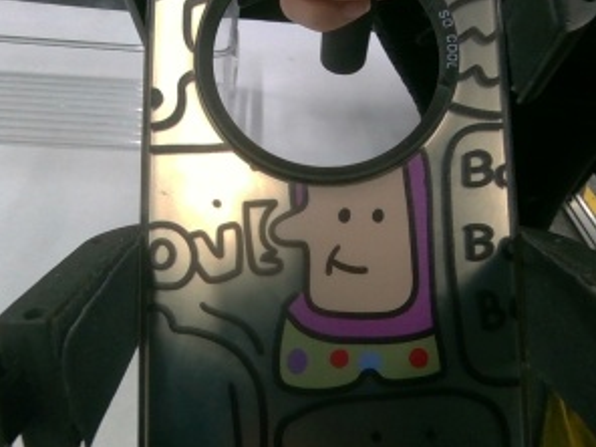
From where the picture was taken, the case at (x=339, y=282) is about eight centimetres away.
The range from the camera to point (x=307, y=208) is eight centimetres.
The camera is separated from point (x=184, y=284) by eight centimetres.
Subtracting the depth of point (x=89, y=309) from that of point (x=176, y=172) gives two centimetres.
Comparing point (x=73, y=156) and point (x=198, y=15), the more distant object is point (x=73, y=156).
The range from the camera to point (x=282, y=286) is eight centimetres.
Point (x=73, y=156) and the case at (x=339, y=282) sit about twenty-six centimetres from each other.
